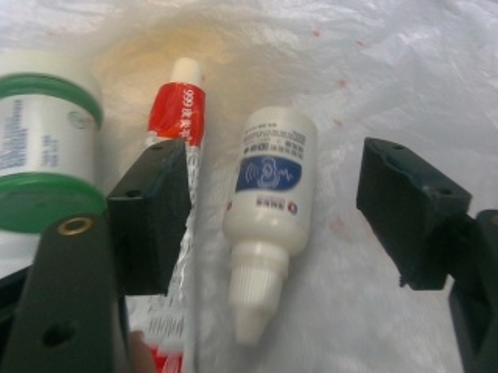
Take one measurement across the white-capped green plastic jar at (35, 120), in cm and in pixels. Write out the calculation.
Actual size ~ 6.1 cm
Edges: (35, 52), (35, 232)
Apparent size = 232 - 52 = 180 px
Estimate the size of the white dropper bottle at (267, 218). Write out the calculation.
Actual size ~ 8.6 cm
Edges: (254, 343), (279, 107)
Apparent size = sqrt((279 - 254)**2 + (343 - 107)**2) = 237 px
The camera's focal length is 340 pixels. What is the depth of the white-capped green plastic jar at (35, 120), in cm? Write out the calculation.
Depth = focal length * actual size / apparent size = 340 * 6.1 / 180 = 11.5 cm
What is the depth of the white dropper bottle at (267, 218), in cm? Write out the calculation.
Depth = focal length * actual size / apparent size = 340 * 8.6 / 237 = 12.3 cm
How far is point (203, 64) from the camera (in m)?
0.172
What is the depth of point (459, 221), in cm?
7.7
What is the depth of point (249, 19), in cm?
19.2
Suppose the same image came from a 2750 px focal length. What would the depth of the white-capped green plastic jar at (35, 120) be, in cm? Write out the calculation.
Depth = focal length * actual size / apparent size = 2750 * 6.1 / 180 = 93.2 cm
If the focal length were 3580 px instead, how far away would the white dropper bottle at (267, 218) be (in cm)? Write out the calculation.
Depth = focal length * actual size / apparent size = 3580 * 8.6 / 237 = 129.9 cm
